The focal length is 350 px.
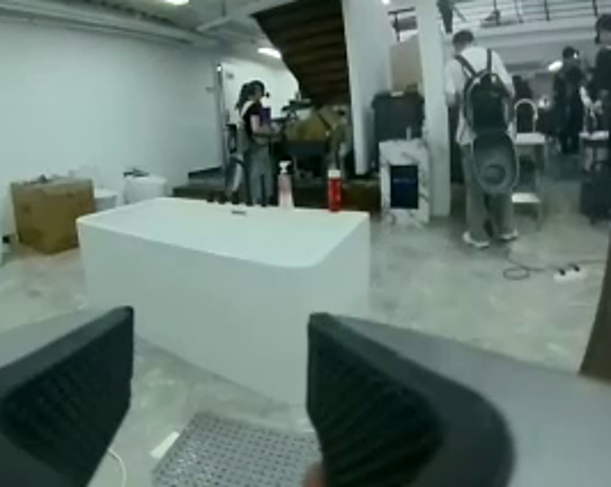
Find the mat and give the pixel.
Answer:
[249, 472]

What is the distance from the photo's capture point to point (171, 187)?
15.816 ft

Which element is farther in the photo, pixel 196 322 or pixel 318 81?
pixel 318 81

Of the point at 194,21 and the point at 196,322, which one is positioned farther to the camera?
the point at 194,21

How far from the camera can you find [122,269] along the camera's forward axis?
1.576 metres

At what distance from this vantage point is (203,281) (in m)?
1.336

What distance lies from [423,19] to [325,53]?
1.980 metres

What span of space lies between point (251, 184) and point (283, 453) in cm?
277.0

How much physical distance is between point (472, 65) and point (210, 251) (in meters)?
2.345

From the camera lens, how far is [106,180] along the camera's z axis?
379.6 centimetres

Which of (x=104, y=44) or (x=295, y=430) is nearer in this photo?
(x=295, y=430)

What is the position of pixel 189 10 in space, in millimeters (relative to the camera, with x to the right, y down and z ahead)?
(-1466, -3095, 3732)

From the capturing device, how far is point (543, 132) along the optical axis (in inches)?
118.87

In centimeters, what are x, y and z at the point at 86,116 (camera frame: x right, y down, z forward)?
(-257.0, -141.4, 333.2)

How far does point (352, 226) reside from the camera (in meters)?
1.550

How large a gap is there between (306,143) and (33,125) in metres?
3.081

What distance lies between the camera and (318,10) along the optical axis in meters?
3.989

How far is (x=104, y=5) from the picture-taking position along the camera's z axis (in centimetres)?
309.9
